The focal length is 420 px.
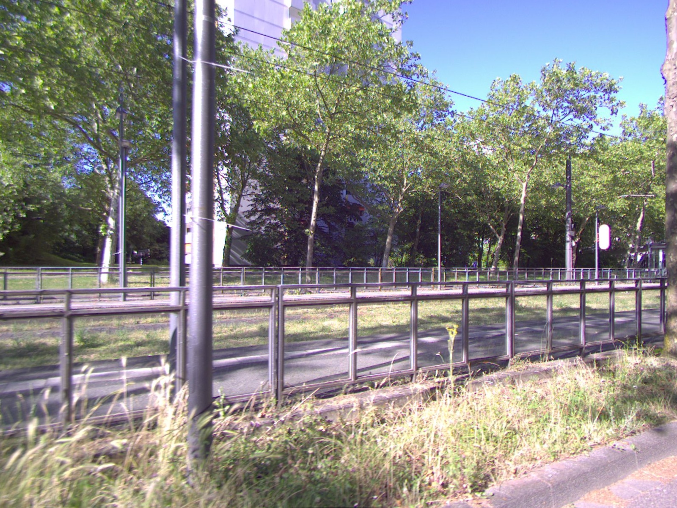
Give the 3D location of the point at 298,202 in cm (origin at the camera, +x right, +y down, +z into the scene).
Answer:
(-384, -473, 4036)

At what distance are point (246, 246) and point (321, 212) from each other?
26.6ft

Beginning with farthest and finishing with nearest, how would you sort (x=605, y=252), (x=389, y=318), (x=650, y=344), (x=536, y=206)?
(x=605, y=252) → (x=536, y=206) → (x=389, y=318) → (x=650, y=344)

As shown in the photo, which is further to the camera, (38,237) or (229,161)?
(38,237)

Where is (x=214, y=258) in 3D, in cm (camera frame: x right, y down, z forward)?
(-1503, 58, 5049)

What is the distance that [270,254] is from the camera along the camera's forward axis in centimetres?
3979

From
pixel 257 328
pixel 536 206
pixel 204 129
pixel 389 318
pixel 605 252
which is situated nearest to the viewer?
pixel 204 129

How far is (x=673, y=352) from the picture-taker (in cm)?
537

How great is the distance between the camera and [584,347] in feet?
18.3

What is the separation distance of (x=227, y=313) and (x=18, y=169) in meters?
22.5

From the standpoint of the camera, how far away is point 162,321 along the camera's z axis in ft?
31.2

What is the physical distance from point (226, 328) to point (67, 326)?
11.3 ft

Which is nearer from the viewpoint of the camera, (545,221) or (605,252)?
(545,221)

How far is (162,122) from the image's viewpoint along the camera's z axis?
3.05m

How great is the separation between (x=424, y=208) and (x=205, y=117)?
5142 cm

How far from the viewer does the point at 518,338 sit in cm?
606

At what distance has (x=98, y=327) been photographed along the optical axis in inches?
341

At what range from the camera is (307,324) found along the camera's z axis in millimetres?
9070

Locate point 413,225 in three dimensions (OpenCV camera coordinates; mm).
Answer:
(9694, -3637, 54127)

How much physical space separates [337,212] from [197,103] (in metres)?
43.1

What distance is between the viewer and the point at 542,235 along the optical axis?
57.8 m

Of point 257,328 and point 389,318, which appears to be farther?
point 389,318

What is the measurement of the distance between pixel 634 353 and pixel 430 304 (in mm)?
7654
